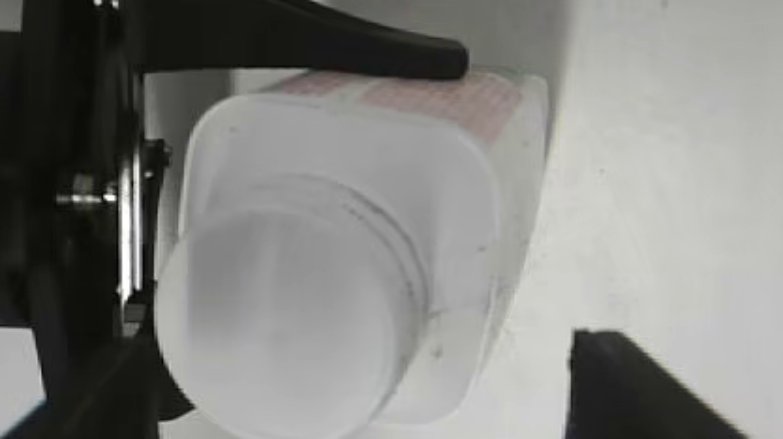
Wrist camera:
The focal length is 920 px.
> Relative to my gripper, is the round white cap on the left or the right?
Left
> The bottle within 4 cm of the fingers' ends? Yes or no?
Yes
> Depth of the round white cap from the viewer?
About 13.0 cm
